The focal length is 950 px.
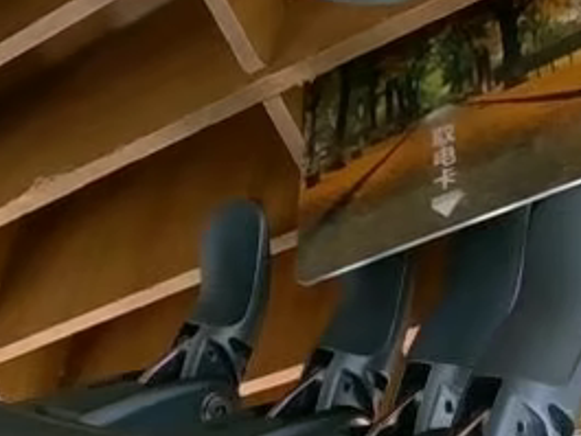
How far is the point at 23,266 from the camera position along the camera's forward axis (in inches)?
8.97

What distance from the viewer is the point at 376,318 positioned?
15.8 centimetres

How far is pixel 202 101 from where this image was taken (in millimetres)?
171

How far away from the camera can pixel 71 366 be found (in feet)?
0.780

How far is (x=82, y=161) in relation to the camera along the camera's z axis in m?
0.183

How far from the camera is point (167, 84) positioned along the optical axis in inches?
7.24
